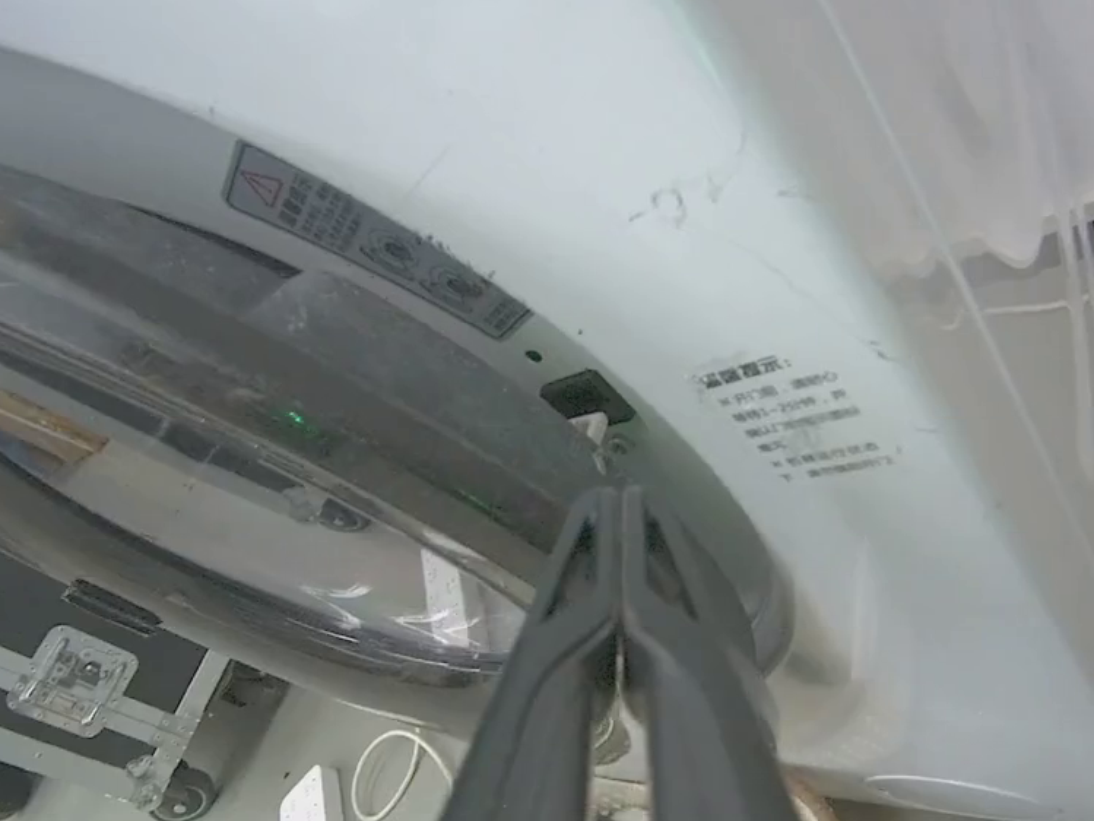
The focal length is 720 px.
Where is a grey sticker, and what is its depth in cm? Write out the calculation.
Position in the image: (279, 195)
Opposite edges: (231, 170), (526, 317)
Size in the image = √((526 - 231)² + (317 - 170)²) = 330 px
True size ≈ 7.8 cm
Depth = focal length × true size / size in the image = 720 × 7.8 / 330 = 17.0 cm
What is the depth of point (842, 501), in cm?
18.5
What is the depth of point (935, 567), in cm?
20.1
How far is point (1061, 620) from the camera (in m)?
0.212
